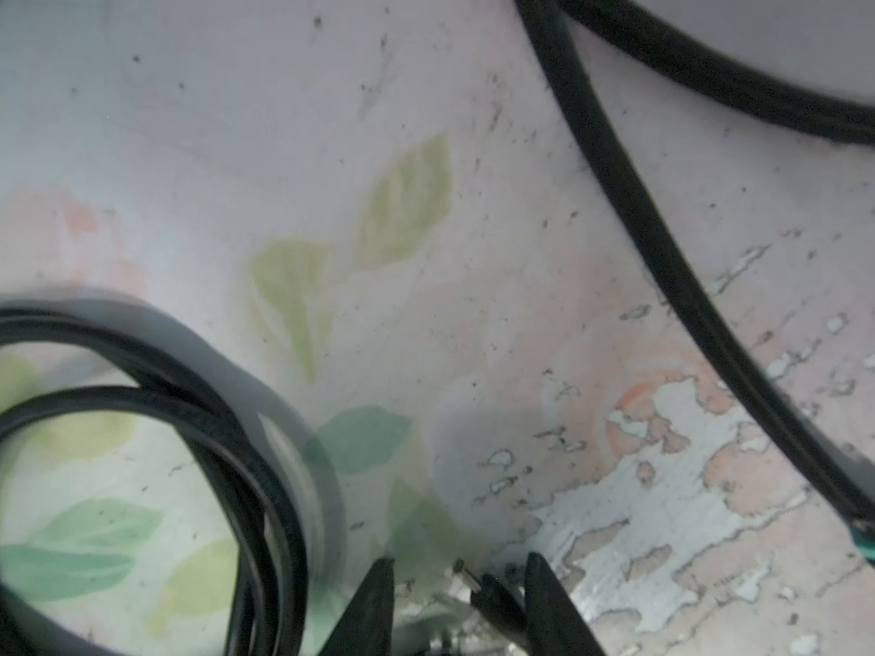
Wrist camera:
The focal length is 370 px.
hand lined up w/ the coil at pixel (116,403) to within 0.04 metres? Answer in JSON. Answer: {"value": false}
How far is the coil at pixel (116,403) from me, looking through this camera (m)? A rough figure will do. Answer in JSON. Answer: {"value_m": 0.08}
